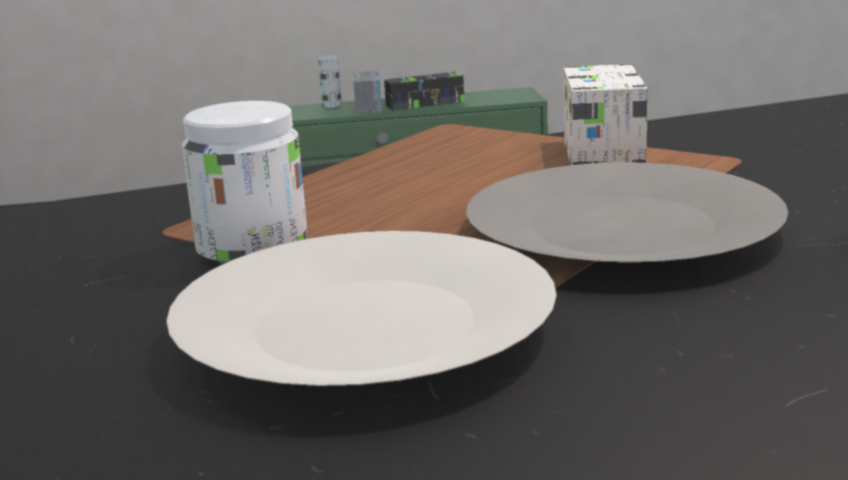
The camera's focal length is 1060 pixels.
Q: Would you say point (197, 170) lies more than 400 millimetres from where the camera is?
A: yes
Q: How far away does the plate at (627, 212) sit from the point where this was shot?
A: around 821 millimetres
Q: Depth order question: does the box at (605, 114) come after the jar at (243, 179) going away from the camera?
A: yes
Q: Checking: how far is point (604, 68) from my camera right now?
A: around 1004 millimetres
